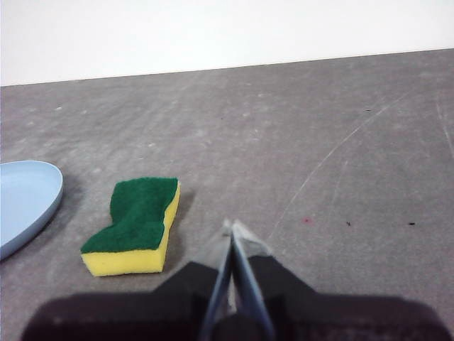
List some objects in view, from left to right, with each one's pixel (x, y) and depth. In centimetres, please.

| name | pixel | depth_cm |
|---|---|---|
| light blue plate | [31, 191] | 40.2 |
| green and yellow sponge | [143, 210] | 29.8 |

